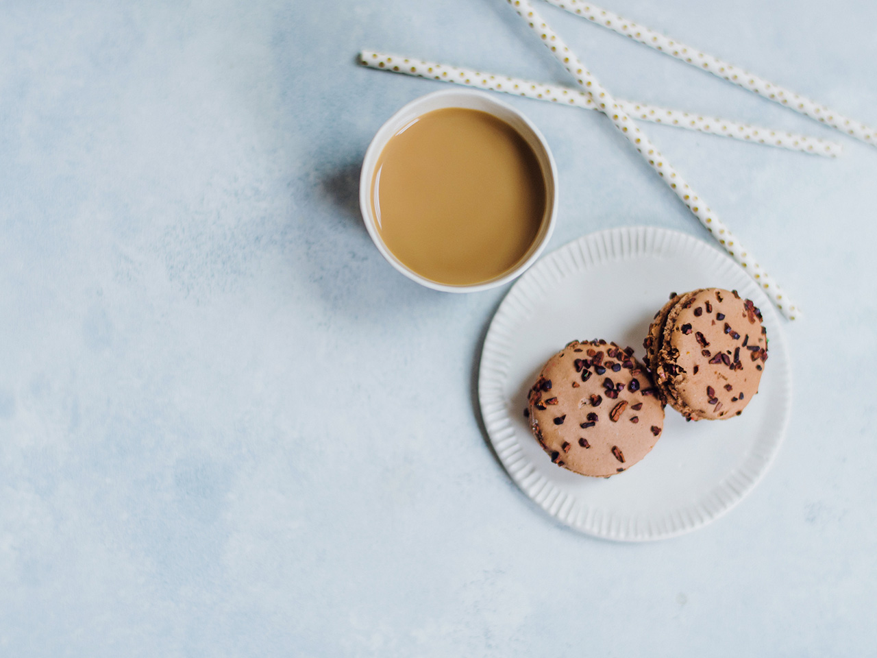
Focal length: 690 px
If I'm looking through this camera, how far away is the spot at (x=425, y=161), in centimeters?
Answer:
~25.3 cm
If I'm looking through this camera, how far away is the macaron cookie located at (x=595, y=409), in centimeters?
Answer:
~26.4 cm
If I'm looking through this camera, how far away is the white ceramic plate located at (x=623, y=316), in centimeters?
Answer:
~28.4 cm
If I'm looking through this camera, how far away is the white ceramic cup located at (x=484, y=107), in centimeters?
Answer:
~25.1 cm
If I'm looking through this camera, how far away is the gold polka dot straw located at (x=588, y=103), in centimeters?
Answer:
~29.1 cm
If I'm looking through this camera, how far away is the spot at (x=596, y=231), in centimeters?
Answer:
~28.8 cm
